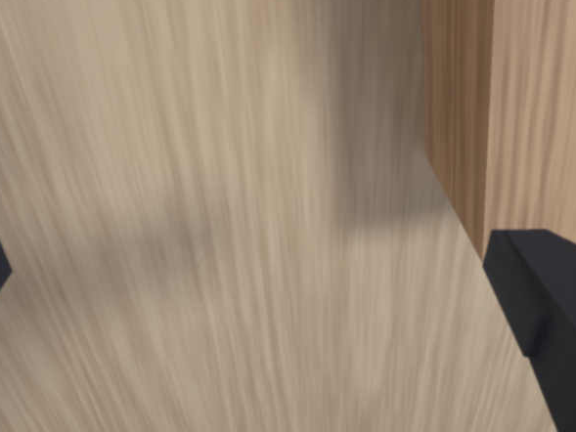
1. Need depth of the block seen at column 512, row 107 from the camera. No need to be exact.
Roughly 0.15 m.
2. Would the surface at column 520, row 8 be more than 0.06 m from the camera in this shot?
Yes.
3. What's the z-distance of the surface at column 355, row 329 from the camera? No need to be exact.
Approximately 0.31 m.
